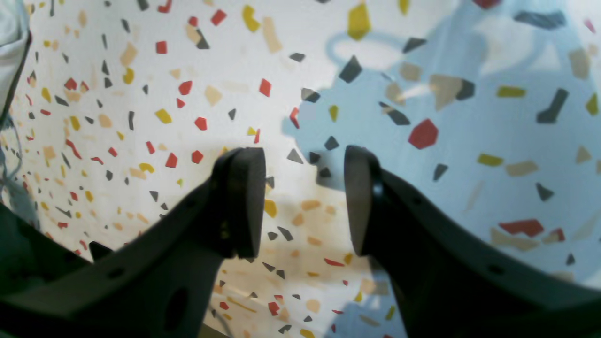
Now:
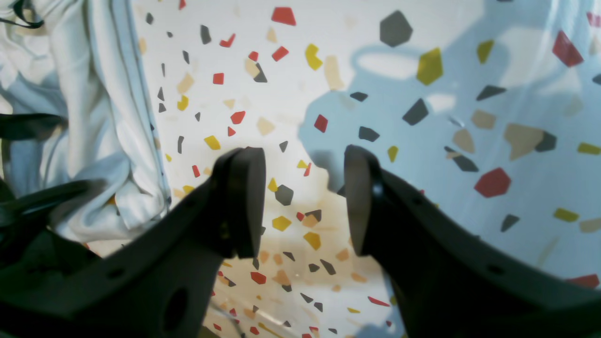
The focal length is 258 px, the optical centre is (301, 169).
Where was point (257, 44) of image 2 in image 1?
[195, 8]
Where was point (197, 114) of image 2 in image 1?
[144, 87]
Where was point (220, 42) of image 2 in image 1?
[158, 8]
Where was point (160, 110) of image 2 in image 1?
[106, 85]
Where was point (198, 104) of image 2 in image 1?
[145, 76]
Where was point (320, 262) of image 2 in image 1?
[278, 229]
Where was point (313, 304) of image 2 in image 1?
[276, 272]
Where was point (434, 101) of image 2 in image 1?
[366, 57]
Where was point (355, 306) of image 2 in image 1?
[314, 269]
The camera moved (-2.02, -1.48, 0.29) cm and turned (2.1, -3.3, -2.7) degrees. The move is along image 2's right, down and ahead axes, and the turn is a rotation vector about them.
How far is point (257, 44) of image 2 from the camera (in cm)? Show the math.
Match in image 1: (195, 8)
Lens distortion: small
Corrected for the turn = (195, 8) rotated by (-2.1, 3.3, 2.7) degrees = (221, 20)
Disparity in x = 221 - 257 = -36 px
Pixels from centre = 221 - 301 = -80 px
Depth = (focal length × move right - pixels from centre × move ahead) / disparity = (258 × (-2.02) - (-80) × 0.29) / (-36) = (-521.16 - (-23.2)) / (-36) = -497.96 / (-36) = 13.8 cm
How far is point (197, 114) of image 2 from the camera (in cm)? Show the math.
Match in image 1: (144, 87)
Lens distortion: small
Corrected for the turn = (144, 87) rotated by (-2.1, 3.3, 2.7) degrees = (169, 93)
Disparity in x = 169 - 197 = -28 px
Pixels from centre = 169 - 301 = -132 px
Depth = (focal length × move right - pixels from centre × move ahead) / disparity = (258 × (-2.02) - (-132) × 0.29) / (-28) = (-521.16 - (-38.28)) / (-28) = -482.88 / (-28) = 17.2 cm
